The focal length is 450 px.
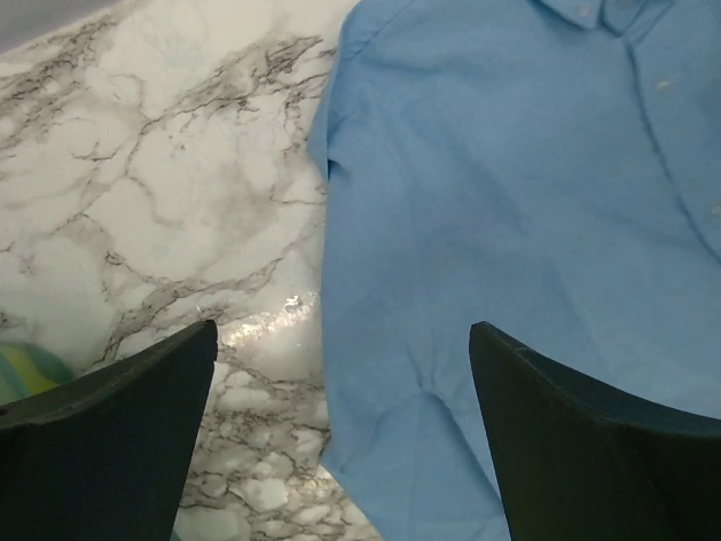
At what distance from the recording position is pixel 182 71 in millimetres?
299

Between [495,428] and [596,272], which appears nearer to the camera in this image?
[495,428]

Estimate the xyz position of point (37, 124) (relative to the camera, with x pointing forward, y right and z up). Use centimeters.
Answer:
(30.4, -22.0, 10.0)

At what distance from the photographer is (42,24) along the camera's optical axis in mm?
298

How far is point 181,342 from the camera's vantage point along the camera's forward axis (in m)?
0.122

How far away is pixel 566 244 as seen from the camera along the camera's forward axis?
278 mm

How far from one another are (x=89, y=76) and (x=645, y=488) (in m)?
0.366

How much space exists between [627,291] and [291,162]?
233mm

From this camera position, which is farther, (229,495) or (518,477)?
(229,495)

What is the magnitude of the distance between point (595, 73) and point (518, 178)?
81mm

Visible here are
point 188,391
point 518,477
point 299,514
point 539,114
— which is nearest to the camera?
point 518,477

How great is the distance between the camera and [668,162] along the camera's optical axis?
0.285m

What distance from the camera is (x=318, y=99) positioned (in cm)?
29.6

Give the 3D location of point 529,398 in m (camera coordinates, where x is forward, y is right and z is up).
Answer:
(0.098, 0.037, -0.028)

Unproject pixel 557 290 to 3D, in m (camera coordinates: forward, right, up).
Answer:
(0.282, 0.124, -0.013)

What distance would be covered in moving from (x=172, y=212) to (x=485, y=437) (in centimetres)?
25.6

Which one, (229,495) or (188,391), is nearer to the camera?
(188,391)

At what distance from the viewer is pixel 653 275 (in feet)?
0.938

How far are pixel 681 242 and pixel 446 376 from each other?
0.576 ft

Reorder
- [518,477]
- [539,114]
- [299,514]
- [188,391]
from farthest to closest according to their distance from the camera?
[299,514] → [539,114] → [188,391] → [518,477]

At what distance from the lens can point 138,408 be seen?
0.097 meters

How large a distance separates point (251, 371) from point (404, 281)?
0.392 feet

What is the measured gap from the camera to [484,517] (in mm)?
295
